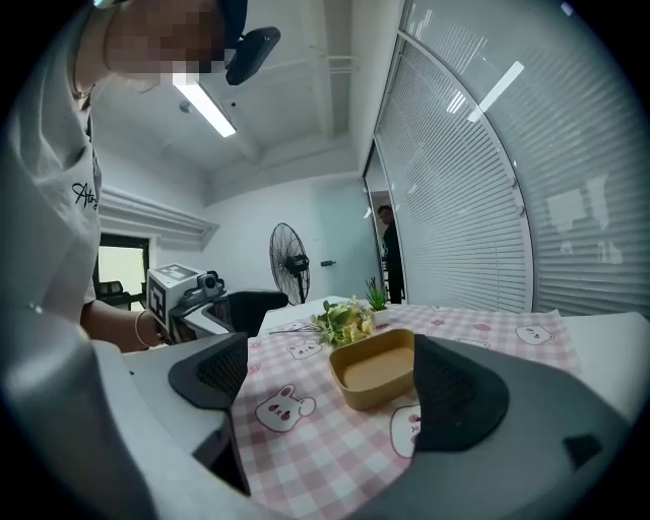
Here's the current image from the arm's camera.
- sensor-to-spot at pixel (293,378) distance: 25 cm
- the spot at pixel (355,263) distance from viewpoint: 236 cm
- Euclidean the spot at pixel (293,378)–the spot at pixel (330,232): 225 cm
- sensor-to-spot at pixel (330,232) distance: 240 cm
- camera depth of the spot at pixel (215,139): 191 cm
